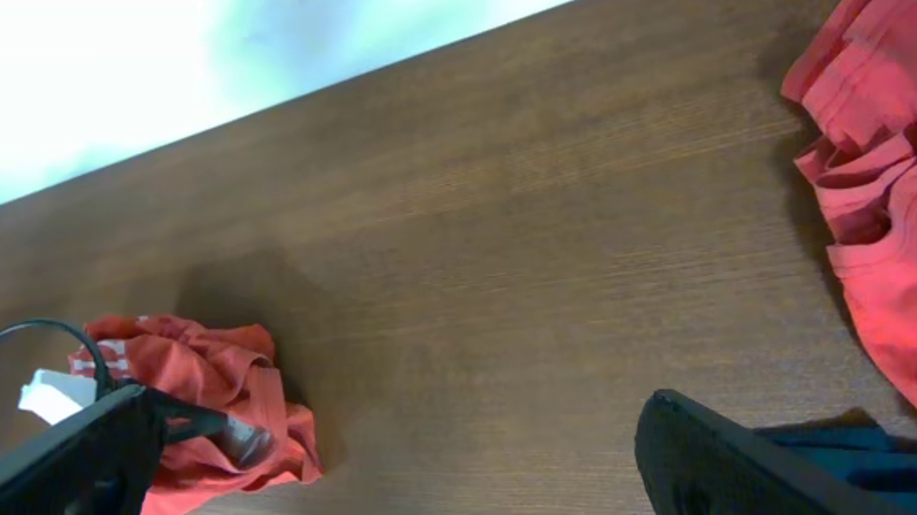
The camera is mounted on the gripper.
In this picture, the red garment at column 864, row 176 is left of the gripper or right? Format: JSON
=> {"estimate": "right"}
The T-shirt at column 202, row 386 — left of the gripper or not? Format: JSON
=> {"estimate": true}
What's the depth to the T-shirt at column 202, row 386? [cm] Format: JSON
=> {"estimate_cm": 41}
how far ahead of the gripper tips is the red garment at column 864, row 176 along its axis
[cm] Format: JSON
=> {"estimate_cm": 21}
